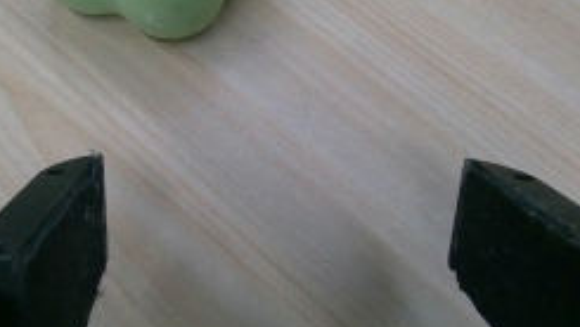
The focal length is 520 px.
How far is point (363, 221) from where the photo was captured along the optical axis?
129mm

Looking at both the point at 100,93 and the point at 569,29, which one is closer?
the point at 100,93

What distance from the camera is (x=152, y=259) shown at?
118 millimetres

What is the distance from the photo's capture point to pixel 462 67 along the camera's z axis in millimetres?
147

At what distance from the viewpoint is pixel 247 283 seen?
0.395 ft

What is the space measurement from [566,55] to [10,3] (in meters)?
0.156

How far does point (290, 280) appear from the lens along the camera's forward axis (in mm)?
122

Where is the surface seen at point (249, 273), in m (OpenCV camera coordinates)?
(-0.010, 0.026, 0.121)

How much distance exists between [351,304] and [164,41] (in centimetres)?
8.3

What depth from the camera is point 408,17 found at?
14.9 centimetres

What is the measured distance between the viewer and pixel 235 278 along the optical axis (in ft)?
0.394

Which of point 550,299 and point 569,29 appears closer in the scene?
point 550,299

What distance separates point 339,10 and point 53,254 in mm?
107

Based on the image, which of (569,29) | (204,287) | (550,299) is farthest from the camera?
(569,29)

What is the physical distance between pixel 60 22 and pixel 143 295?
7.7 cm

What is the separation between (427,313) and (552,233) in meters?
0.055

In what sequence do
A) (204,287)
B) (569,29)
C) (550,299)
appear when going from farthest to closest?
(569,29) > (204,287) > (550,299)

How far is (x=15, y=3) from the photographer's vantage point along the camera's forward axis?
0.437 ft

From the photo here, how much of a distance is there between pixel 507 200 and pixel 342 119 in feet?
0.190

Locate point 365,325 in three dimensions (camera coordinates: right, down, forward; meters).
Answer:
(0.017, 0.037, 0.122)

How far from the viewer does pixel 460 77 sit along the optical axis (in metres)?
0.146

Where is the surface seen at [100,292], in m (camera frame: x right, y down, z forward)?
(-0.043, 0.030, 0.114)

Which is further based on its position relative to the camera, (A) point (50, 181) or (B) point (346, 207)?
(B) point (346, 207)
